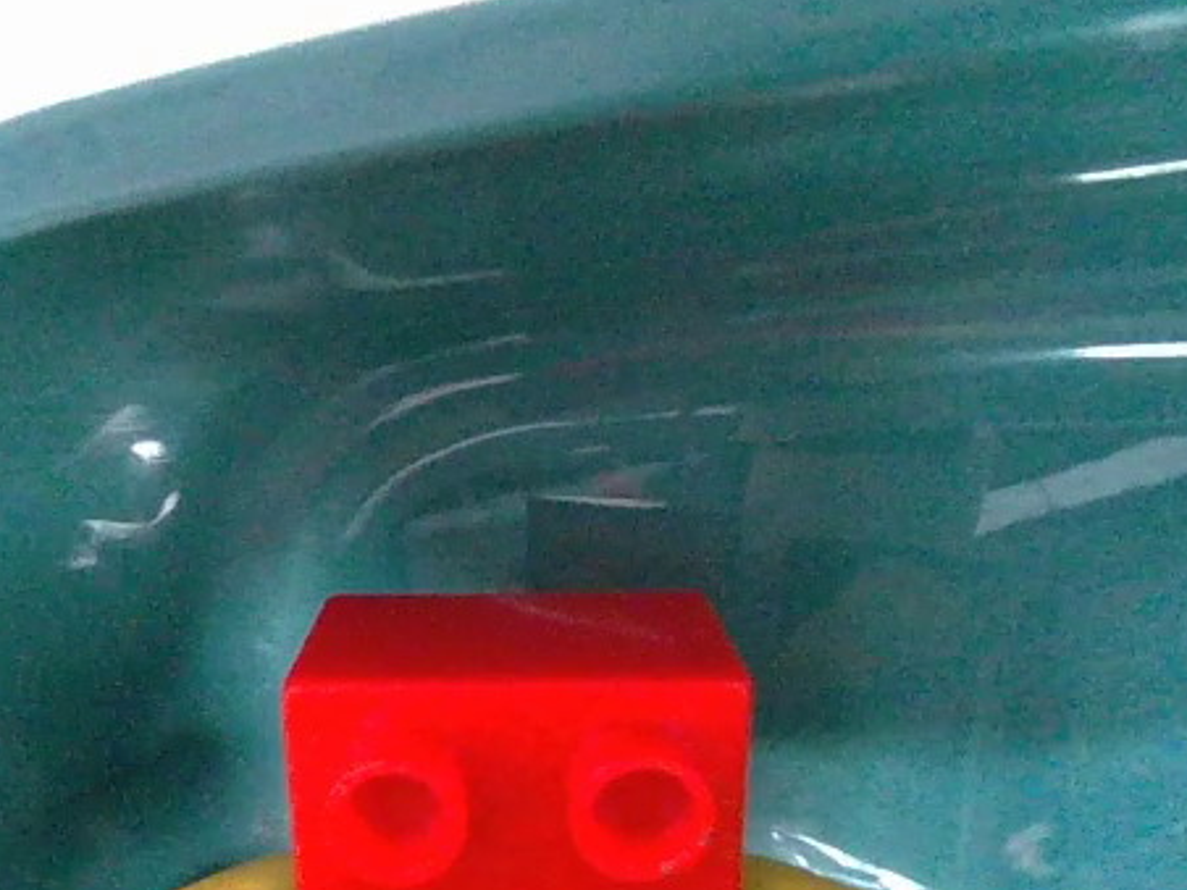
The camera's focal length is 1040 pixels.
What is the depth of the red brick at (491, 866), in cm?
7.5
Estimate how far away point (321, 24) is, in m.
0.11
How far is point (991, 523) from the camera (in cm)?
9.7
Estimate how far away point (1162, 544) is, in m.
0.09
